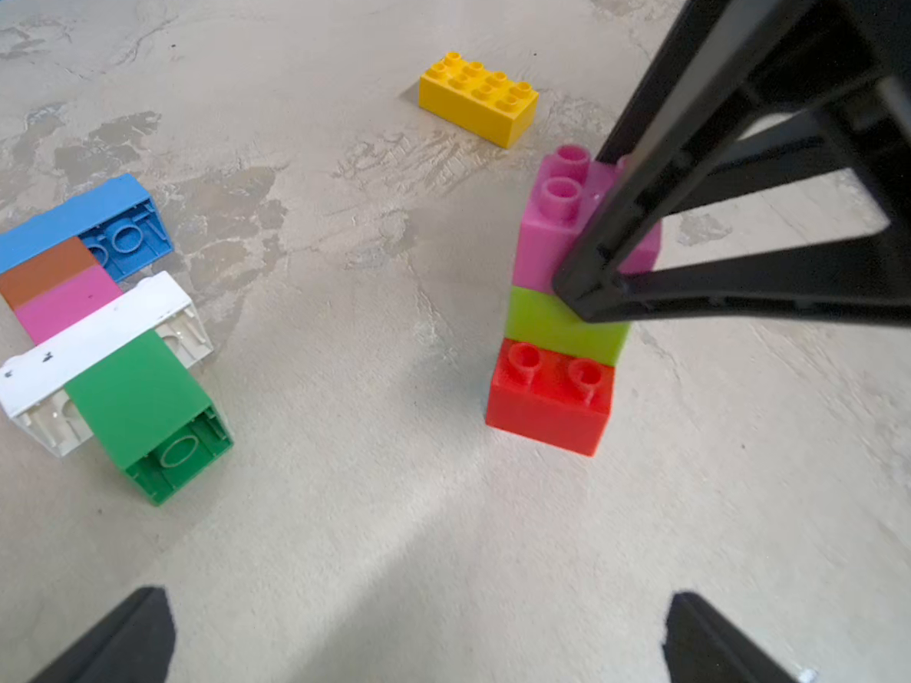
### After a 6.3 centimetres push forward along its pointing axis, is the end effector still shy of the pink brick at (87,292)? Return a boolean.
True

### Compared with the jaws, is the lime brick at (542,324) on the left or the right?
right

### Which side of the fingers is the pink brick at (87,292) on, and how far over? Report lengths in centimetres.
left: 11.9

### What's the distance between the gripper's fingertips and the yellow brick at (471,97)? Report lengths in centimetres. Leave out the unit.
26.4

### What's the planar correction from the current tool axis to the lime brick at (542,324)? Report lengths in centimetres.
right: 3.4, then up: 2.2

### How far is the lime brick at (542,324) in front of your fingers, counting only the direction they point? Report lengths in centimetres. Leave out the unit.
6.9

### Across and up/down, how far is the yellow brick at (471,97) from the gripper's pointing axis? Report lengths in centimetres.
right: 2.7, then up: 6.3

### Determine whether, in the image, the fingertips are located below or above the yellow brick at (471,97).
Below

